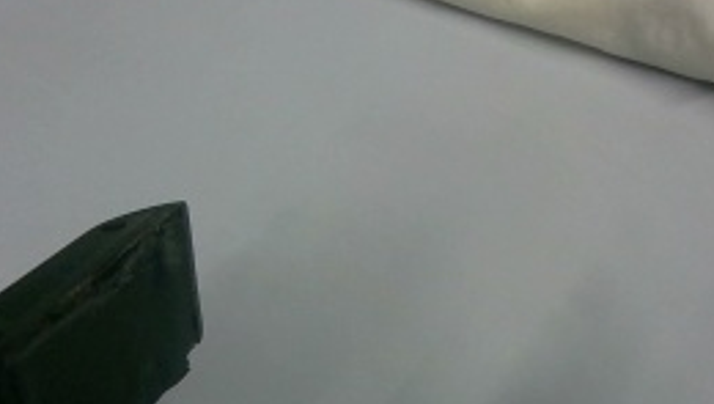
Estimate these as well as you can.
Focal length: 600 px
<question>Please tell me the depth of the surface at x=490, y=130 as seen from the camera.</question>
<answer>19.1 centimeters</answer>
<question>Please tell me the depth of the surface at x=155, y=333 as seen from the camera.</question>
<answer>8.0 centimeters</answer>
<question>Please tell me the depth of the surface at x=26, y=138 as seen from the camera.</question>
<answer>19.3 centimeters</answer>
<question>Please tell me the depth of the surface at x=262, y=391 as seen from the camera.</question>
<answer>14.4 centimeters</answer>
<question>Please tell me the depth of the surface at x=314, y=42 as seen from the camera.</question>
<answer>21.8 centimeters</answer>
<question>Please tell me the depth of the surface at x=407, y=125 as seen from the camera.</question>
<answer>19.4 centimeters</answer>
